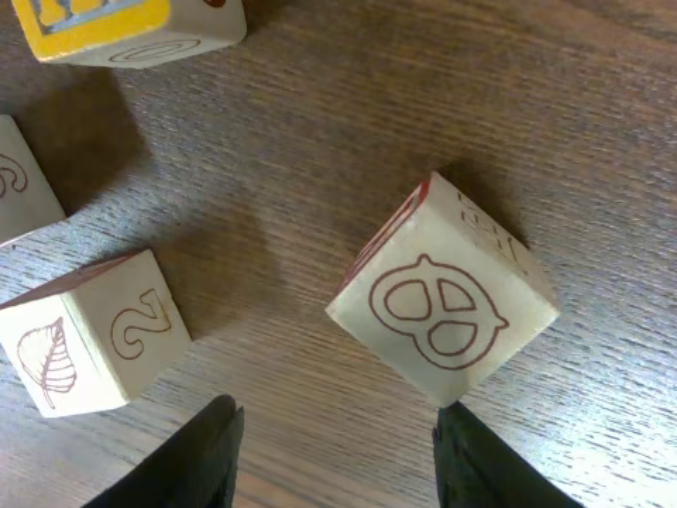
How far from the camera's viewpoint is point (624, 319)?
10.5 cm

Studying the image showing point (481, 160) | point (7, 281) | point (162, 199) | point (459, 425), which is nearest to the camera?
point (459, 425)

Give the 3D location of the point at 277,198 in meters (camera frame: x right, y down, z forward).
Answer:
(-0.015, -0.014, 0.114)

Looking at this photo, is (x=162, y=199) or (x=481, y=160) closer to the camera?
(x=481, y=160)

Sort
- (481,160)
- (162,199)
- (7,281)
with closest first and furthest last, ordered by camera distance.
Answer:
(481,160)
(162,199)
(7,281)

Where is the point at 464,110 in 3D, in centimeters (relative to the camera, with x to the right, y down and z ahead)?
(2.7, -3.1, 9.8)

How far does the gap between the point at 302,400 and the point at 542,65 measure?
104 mm

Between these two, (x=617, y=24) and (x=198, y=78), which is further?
(x=198, y=78)

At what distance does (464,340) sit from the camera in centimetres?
8.1

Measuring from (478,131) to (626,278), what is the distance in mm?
47

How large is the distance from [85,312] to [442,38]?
0.319ft

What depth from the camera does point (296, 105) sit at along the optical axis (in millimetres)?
105

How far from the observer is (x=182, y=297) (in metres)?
0.131

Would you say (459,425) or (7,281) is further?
(7,281)

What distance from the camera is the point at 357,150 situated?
0.347 feet

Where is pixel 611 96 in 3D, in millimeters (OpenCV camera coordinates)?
(54, -31, 91)

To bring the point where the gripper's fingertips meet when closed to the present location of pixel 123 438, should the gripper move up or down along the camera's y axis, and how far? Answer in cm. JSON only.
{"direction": "down", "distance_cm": 2.9}

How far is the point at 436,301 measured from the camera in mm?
80

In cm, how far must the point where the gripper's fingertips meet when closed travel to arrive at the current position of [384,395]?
3.5

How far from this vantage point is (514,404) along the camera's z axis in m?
0.118

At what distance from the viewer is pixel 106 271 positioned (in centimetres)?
11.0

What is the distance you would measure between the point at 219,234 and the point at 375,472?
8.4 cm

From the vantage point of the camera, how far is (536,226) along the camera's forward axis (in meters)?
0.103

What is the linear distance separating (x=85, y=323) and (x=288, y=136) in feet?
0.206

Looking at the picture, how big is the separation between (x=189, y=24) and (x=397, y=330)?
6.7 cm

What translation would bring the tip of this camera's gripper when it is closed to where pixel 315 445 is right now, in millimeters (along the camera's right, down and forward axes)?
(-6, 23, 43)

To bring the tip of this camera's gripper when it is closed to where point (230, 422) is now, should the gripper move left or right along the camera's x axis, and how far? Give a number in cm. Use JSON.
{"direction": "left", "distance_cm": 2.0}
